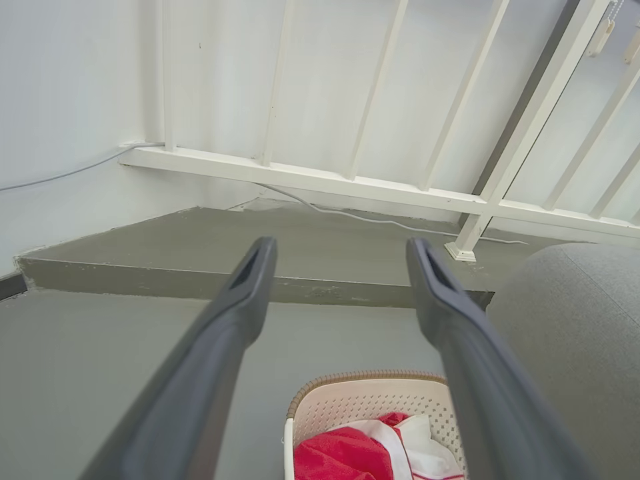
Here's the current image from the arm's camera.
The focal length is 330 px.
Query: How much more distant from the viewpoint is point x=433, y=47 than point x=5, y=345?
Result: 22.0cm
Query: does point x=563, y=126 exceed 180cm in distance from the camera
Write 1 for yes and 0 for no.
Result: 0
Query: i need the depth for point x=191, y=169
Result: 69.5cm
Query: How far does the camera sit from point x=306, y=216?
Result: 96.4cm
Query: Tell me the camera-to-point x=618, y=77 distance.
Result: 78.2cm
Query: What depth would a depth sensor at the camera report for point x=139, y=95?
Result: 62.0cm
